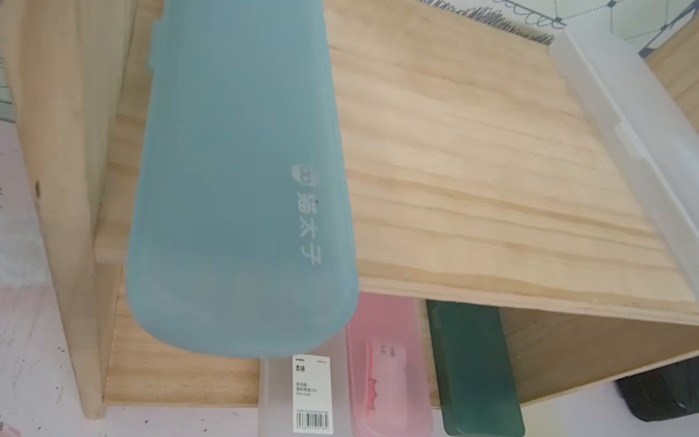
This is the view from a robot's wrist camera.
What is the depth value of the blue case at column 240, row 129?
0.16 meters
